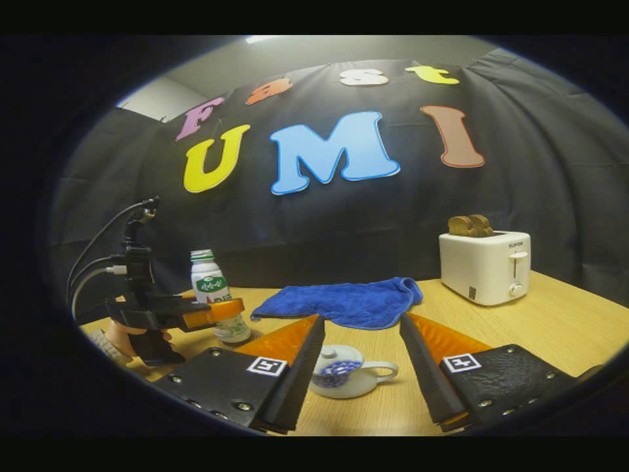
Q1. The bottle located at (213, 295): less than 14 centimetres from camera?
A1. no

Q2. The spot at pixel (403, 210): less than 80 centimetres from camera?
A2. yes

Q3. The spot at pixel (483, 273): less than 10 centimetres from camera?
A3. no

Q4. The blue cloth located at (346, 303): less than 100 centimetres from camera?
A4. yes

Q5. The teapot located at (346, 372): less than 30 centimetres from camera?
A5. yes

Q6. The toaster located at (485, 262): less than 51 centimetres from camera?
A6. yes

